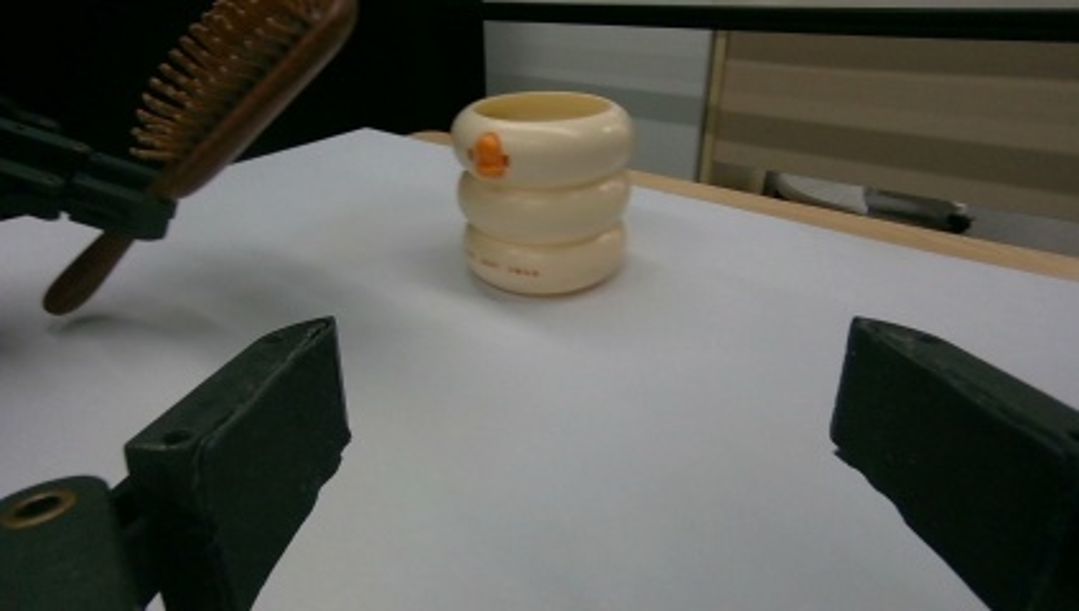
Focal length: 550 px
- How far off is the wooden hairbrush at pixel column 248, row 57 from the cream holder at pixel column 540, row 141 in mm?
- 136 millimetres.
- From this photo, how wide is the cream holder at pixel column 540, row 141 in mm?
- 96 millimetres.
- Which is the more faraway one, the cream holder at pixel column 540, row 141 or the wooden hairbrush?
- The cream holder.
